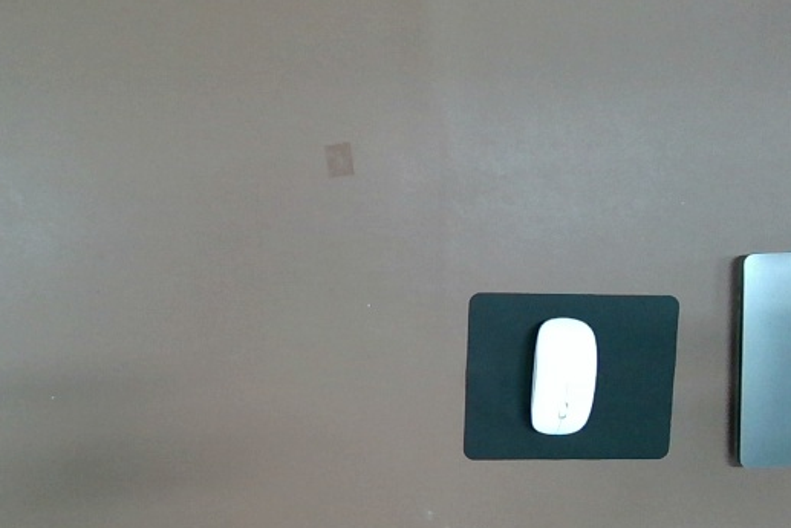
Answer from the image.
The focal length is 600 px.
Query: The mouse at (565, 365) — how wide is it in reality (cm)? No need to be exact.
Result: Around 6 centimetres.
